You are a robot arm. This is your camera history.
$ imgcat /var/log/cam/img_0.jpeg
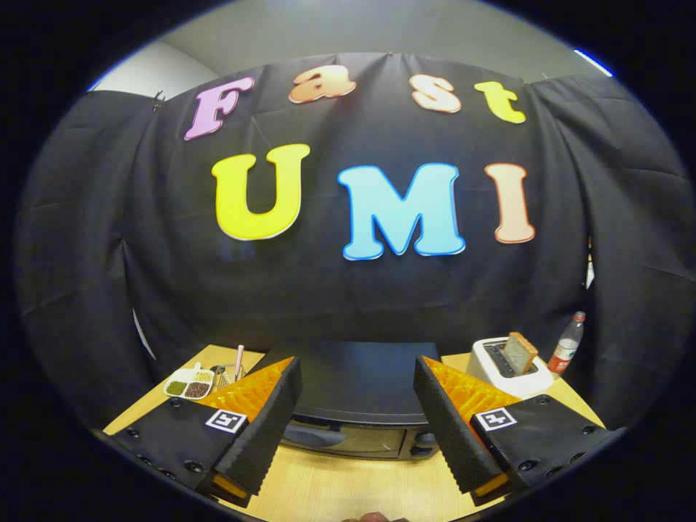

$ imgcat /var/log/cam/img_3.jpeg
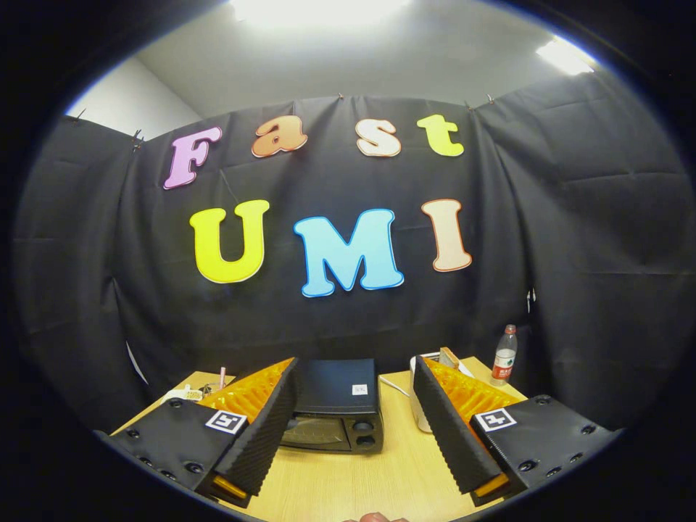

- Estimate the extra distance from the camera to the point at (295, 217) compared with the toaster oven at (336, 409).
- 41.1 centimeters
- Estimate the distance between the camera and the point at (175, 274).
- 70.3 centimeters
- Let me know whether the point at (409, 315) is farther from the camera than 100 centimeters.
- no
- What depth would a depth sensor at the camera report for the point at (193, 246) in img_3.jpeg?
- 70.7 centimeters
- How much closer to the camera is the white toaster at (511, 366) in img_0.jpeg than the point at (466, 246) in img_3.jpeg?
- 46.7 centimeters
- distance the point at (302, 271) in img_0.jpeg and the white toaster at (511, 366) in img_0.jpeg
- 59.0 centimeters
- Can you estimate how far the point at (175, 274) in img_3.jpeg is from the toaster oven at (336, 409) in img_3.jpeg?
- 77.7 centimeters
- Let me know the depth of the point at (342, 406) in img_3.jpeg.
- 32.7 centimeters
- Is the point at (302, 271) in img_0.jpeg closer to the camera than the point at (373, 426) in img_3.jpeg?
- no
